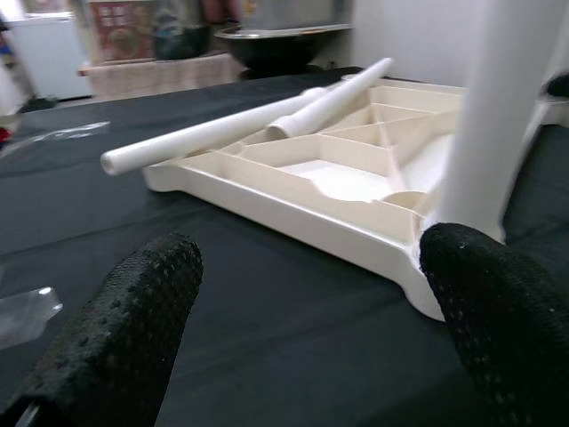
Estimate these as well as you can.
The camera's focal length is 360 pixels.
Estimate depth: the spot at pixel <415, 313>. A rough figure will do.
23 cm

is the spot at pixel <97, 266> closer than 51 cm to the camera
Yes

Which is nearest the camera out of the spot at pixel <121, 318> and the spot at pixel <292, 392>?
The spot at pixel <121, 318>

Compute the depth of the spot at pixel <219, 181> in camera coordinates. A rough figure will do.
35 cm

Please report the distance between the lens and the spot at pixel <376, 104>. A rough figure will do.
54 cm

